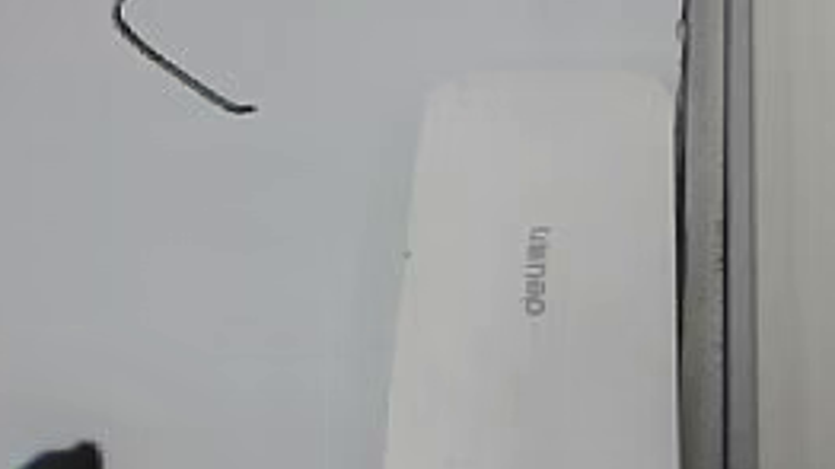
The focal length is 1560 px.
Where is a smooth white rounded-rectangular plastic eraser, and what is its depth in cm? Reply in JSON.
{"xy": [530, 419], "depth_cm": 32.6}
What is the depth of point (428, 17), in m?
0.429
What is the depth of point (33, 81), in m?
0.428
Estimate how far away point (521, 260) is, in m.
0.351
